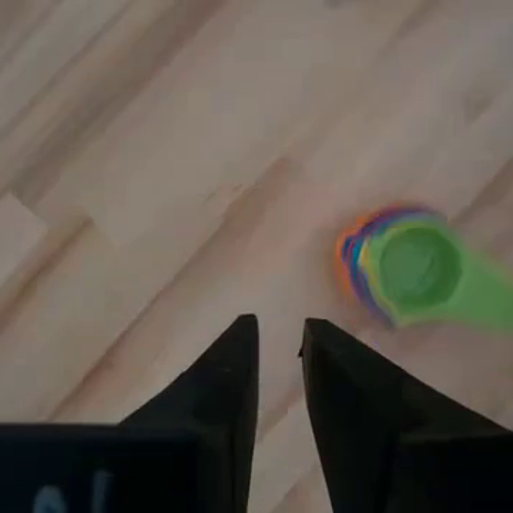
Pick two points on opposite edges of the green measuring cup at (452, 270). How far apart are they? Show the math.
Real span ≈ 5.6 cm
Edges: (448, 320), (455, 236)
Span in pixels = √((455 - 448)² + (320 - 236)²) = 84 px
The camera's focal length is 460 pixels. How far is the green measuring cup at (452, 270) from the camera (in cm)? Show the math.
Depth = focal length × real span / span in pixels = 460 × 5.6 / 84 = 30.7 cm
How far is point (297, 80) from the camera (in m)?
0.350
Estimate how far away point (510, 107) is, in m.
0.364
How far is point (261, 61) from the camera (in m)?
0.347
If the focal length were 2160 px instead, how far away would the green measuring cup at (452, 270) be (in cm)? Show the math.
Depth = focal length × real span / span in pixels = 2160 × 5.6 / 84 = 144.0 cm
